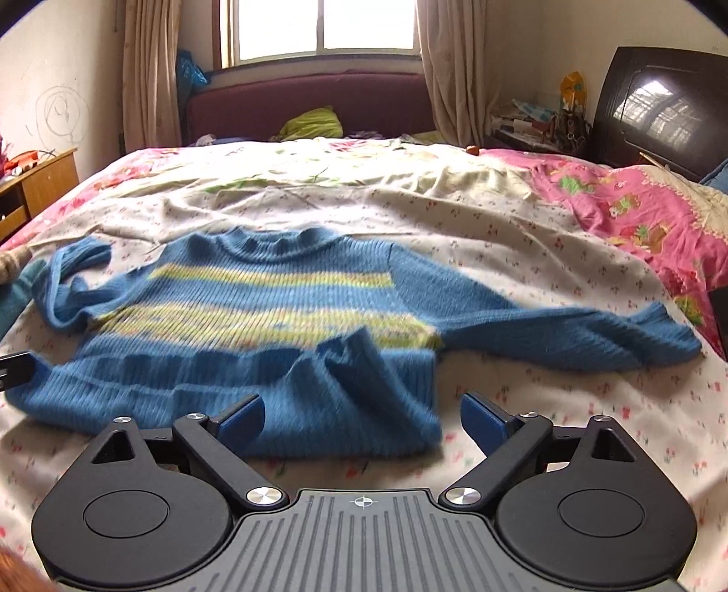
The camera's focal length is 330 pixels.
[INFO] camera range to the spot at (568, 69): 117 cm
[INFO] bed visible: yes
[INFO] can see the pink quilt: yes
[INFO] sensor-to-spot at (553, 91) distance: 138 cm
